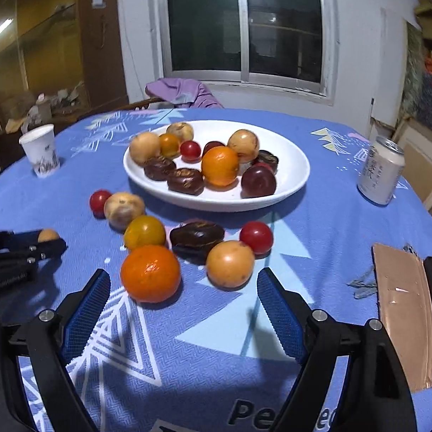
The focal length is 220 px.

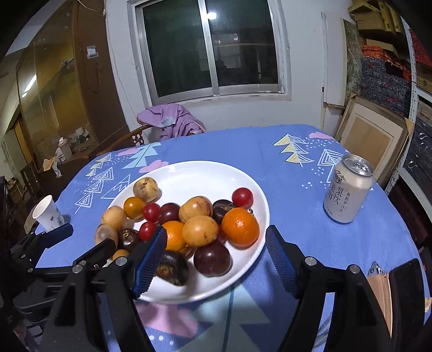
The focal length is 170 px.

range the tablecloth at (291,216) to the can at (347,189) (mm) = 94
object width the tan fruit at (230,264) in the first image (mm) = 38
